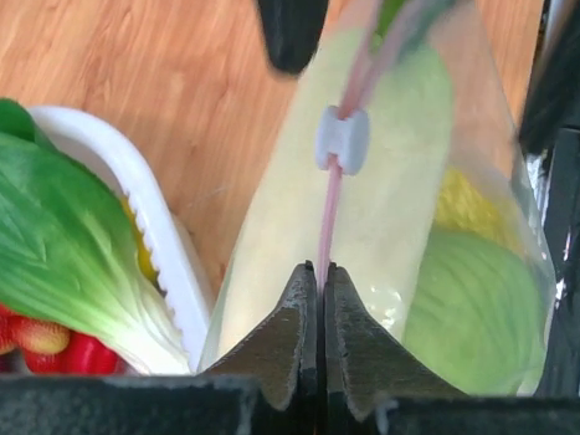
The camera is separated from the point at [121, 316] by 34.3cm.
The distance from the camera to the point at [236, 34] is 47.9cm.
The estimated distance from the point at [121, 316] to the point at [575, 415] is 33.8cm.
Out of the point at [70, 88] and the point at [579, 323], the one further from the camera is the point at [70, 88].
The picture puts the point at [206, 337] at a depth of 26.6cm.
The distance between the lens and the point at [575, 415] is 3.2cm.
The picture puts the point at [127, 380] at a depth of 3.5cm.
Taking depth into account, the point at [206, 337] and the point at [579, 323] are 27.3cm apart.
